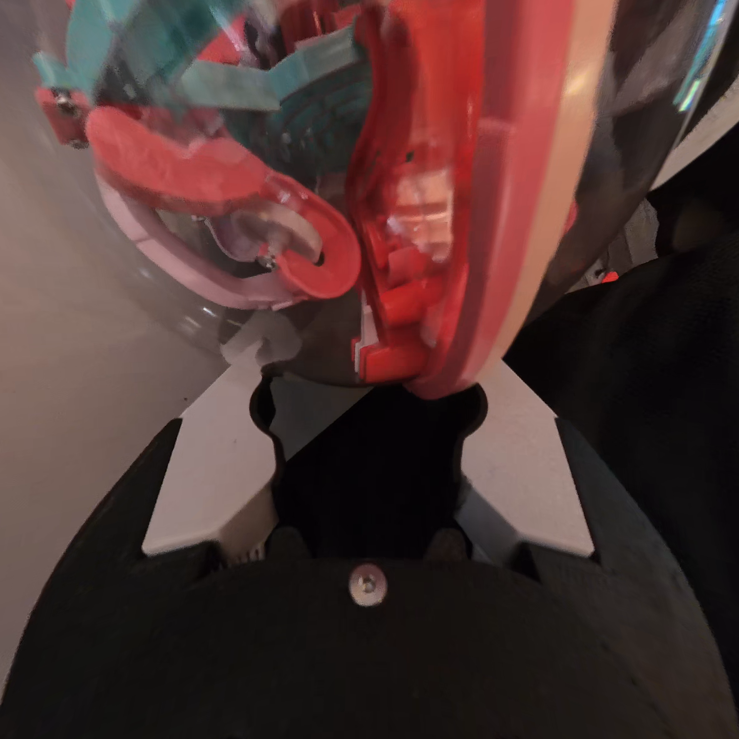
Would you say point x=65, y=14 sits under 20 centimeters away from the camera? yes
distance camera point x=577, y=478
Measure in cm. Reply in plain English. The z-distance from the camera to point x=577, y=478 is 7.0 centimeters.
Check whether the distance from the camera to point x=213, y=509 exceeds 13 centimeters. no
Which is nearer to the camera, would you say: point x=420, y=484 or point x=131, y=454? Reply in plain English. Looking at point x=420, y=484 and point x=131, y=454, what sits nearer the lens is point x=131, y=454.
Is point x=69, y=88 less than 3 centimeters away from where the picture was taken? no
